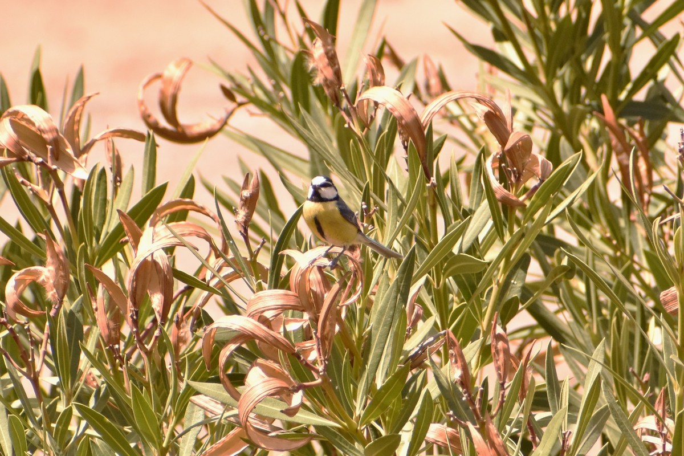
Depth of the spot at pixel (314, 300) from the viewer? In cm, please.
About 83.9cm

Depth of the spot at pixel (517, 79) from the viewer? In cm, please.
About 141.0cm

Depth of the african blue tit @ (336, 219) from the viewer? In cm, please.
About 102.3cm

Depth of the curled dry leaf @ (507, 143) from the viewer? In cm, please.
About 88.8cm

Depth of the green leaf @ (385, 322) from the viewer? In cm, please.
About 84.8cm

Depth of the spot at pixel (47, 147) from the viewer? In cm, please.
About 97.8cm

